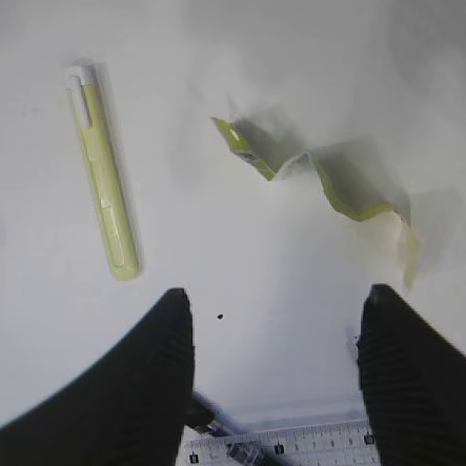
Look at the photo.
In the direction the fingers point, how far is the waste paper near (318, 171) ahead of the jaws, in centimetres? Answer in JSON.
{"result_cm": 16.0}
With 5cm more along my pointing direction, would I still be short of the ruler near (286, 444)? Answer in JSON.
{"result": true}
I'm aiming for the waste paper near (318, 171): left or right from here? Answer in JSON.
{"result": "right"}
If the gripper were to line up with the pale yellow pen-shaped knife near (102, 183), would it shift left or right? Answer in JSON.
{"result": "left"}
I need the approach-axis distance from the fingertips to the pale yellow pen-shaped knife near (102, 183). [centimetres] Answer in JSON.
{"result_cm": 18.7}
